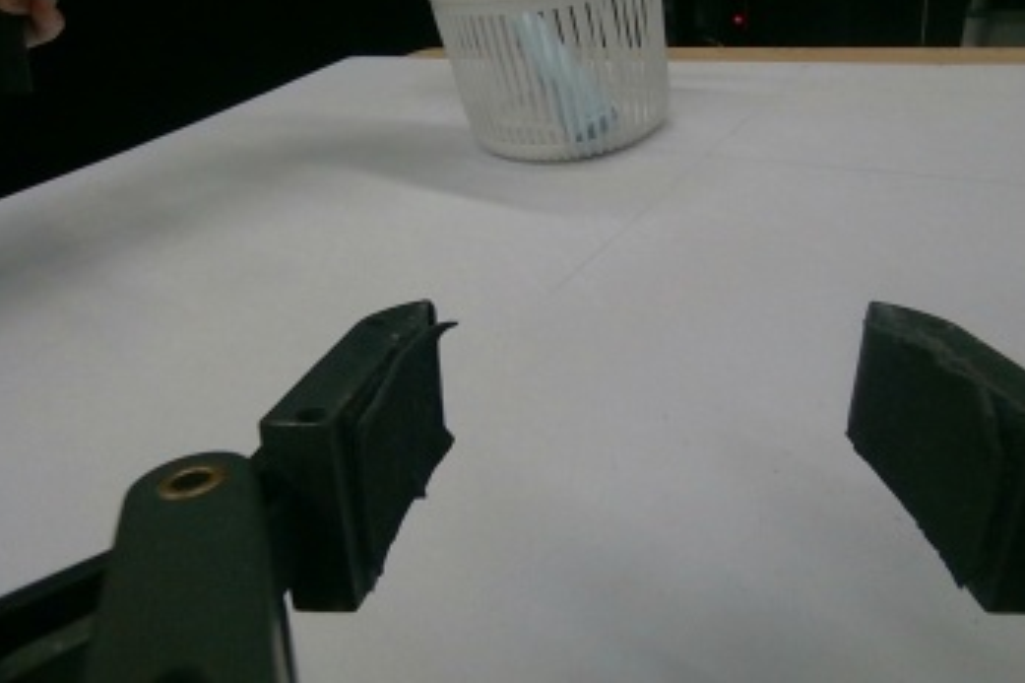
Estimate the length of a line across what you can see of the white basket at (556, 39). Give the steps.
Actual size ≈ 11.8 cm
Edge pixels: (453, 66), (666, 66)
Size in the image = 666 − 453 = 213 px
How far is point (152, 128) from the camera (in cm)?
71.0
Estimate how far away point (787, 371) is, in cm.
20.0
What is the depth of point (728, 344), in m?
0.215
